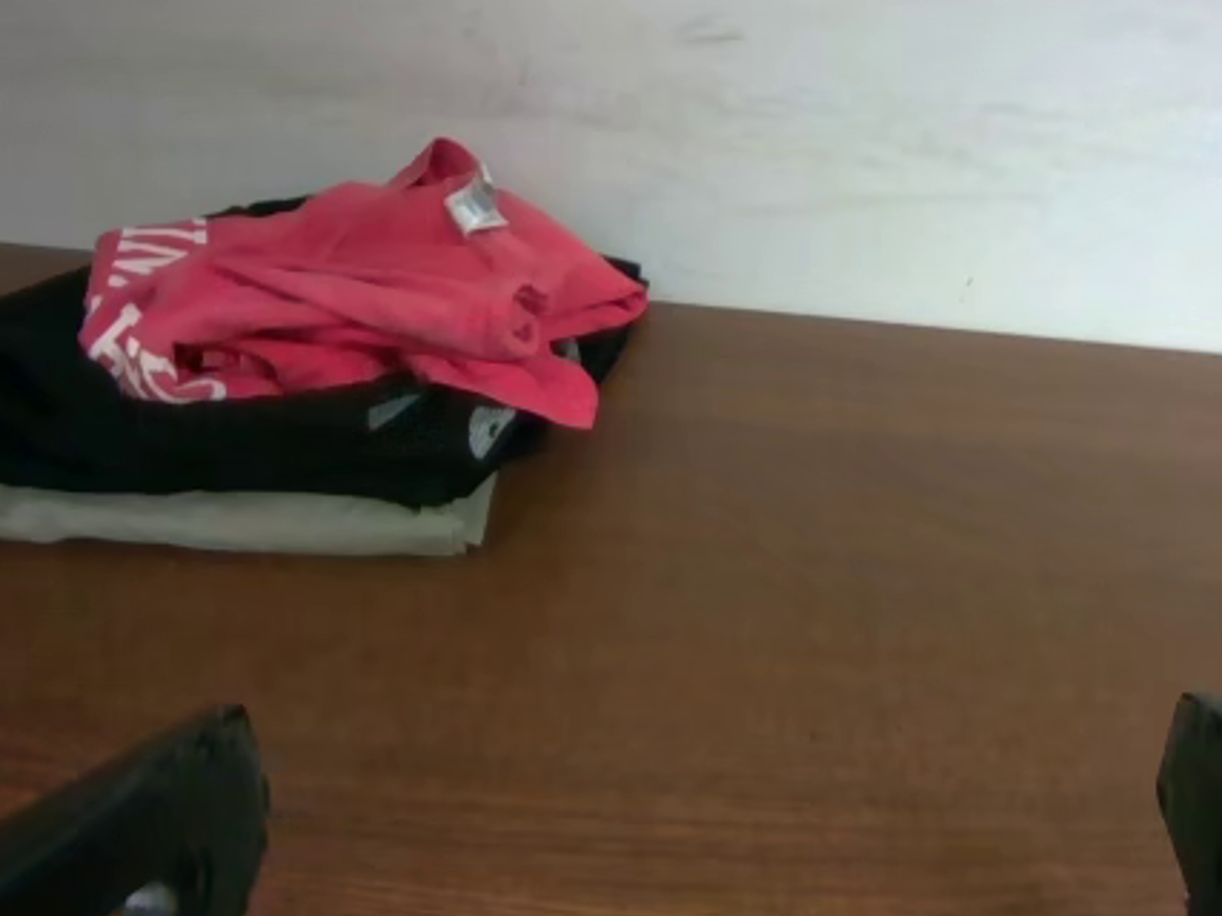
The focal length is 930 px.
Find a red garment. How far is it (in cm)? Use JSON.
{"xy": [313, 299], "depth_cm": 39.8}
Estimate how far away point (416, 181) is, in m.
0.537
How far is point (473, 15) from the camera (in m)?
0.553
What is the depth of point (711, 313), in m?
0.629
